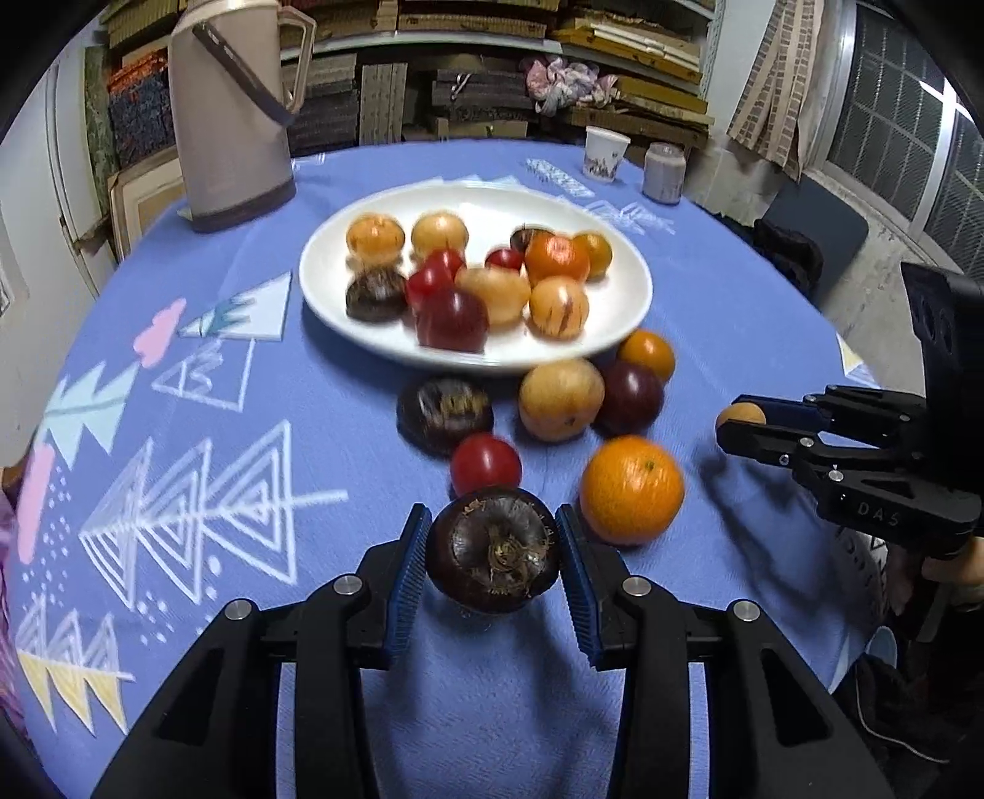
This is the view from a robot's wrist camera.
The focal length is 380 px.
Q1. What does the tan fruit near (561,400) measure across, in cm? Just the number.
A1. 4.1

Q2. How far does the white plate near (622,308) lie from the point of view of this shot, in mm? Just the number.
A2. 246

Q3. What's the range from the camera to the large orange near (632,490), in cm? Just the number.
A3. 14.1

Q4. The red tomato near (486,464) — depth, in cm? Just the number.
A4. 15.4

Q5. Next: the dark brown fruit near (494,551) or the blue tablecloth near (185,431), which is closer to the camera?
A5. dark brown fruit

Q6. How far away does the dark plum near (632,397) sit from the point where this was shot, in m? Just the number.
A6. 0.180

